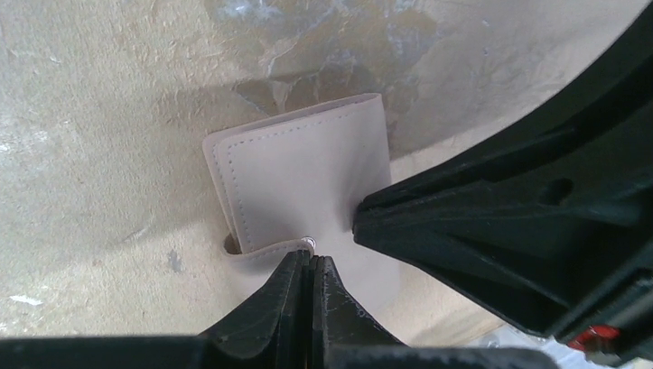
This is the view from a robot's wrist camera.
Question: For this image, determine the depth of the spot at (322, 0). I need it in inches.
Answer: Its depth is about 6.2 inches.

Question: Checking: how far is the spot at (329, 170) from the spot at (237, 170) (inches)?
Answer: Roughly 1.5 inches in a straight line.

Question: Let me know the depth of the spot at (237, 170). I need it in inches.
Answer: Approximately 5.5 inches.

